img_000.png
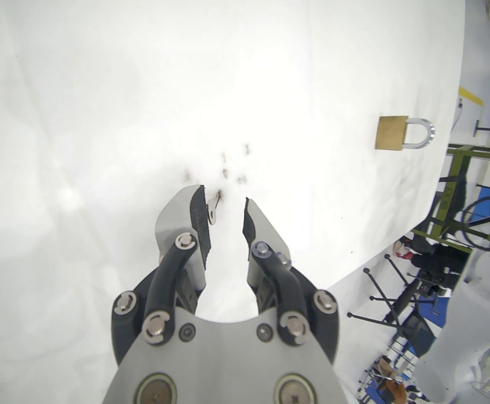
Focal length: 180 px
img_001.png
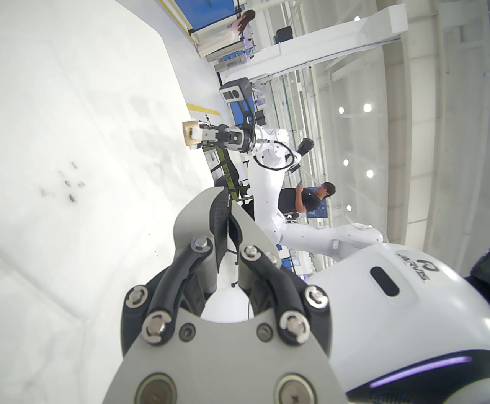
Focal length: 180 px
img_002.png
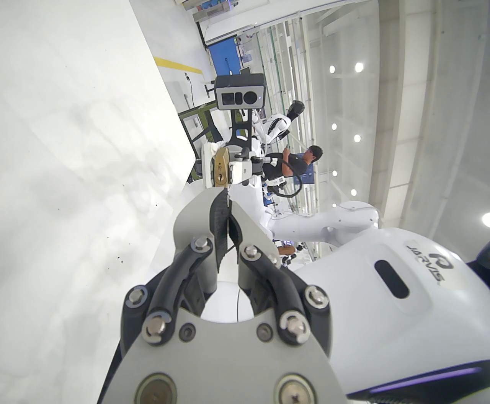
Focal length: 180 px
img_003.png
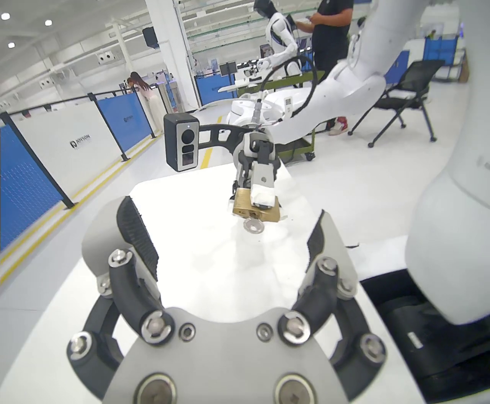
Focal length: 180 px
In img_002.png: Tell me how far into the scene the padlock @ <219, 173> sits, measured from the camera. Somewhere near 7.0 inches.
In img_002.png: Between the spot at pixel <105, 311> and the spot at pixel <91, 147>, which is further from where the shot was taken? The spot at pixel <91, 147> is the more distant one.
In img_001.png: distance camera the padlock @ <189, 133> Approximately 13.9 inches.
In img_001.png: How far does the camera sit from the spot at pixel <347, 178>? That's 202.4 inches.
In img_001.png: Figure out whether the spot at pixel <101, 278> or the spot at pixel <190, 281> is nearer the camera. The spot at pixel <190, 281> is nearer the lens.
